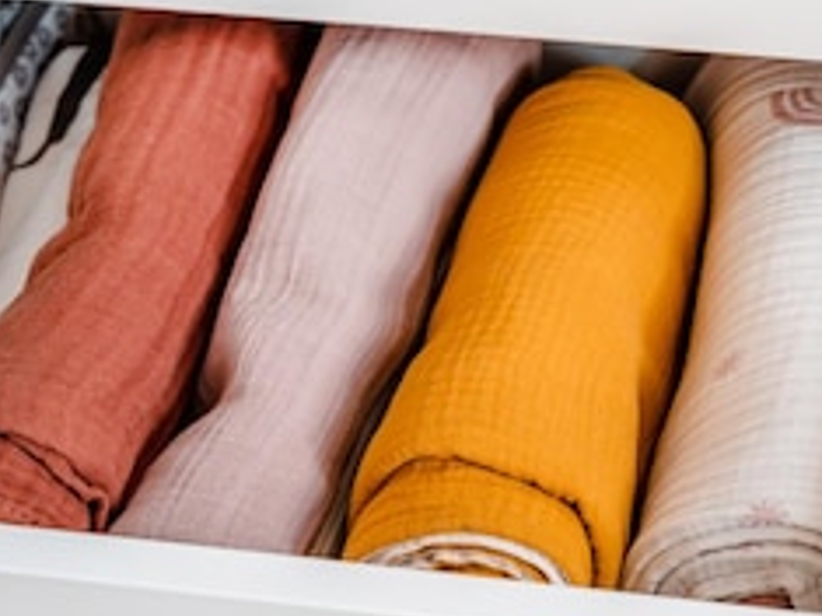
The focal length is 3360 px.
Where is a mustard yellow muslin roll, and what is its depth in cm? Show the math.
Pixel: (543, 344)
Edges: (463, 568), (641, 82)
Apparent size = sqrt((641 - 463)^2 + (568 - 82)^2) = 518 px
True size ≈ 17.0 cm
Depth = focal length * true size / apparent size = 3360 * 17.0 / 518 = 110.3 cm
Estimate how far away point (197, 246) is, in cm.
113.9
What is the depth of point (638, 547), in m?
1.095
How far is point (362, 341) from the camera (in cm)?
113.2
